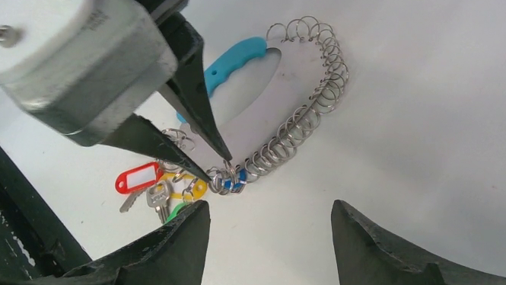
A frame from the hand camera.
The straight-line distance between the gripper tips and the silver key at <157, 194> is 17.5 centimetres.
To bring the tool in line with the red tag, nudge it left.
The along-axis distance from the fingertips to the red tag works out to 10.3 centimetres.
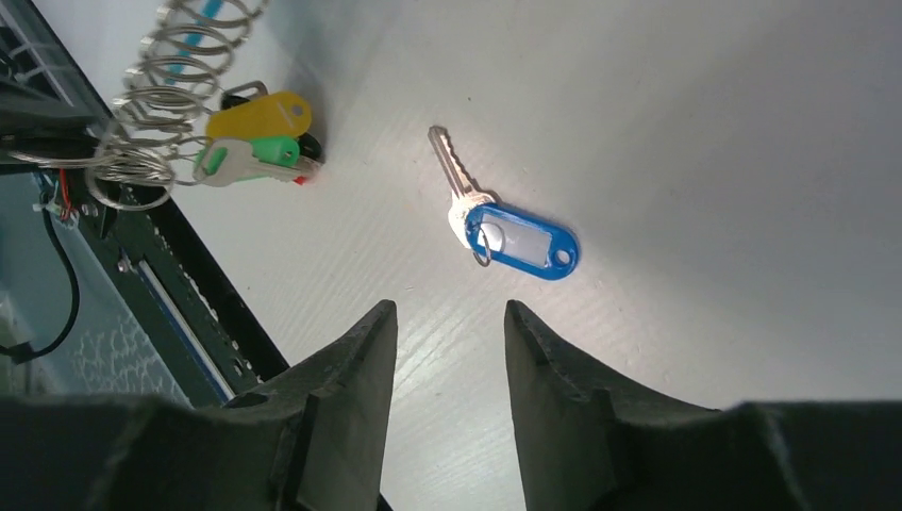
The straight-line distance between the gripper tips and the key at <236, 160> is 11.7 centimetres.
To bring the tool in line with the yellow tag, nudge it left.
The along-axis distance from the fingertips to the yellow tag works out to 10.0 centimetres.
